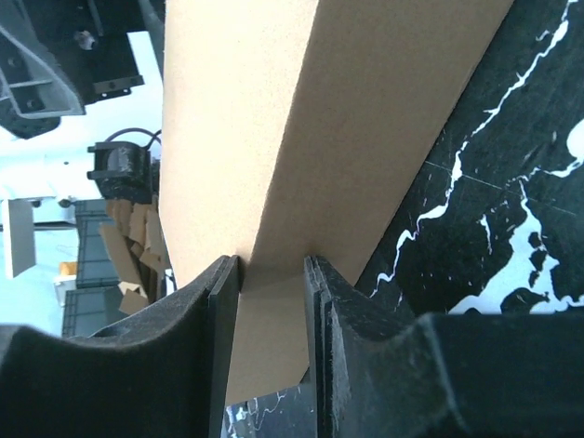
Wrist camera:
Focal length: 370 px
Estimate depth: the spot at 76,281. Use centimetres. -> 259.0 centimeters.
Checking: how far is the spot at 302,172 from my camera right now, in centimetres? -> 11.5 centimeters.
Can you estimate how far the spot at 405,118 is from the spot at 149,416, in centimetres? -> 10.4 centimeters.
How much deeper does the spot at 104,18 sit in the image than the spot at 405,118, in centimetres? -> 18.7 centimeters.
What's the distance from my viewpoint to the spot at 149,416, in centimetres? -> 6.1 centimeters.
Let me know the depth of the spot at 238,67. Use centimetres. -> 13.1 centimeters.
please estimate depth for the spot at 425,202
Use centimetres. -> 13.6 centimeters.
